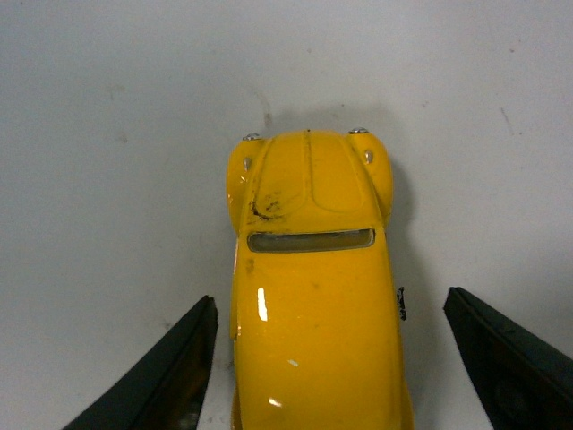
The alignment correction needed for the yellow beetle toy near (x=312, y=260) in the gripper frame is 0.1 inches left and 0.8 inches up.
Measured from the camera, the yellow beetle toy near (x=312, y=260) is 3.3 inches away.
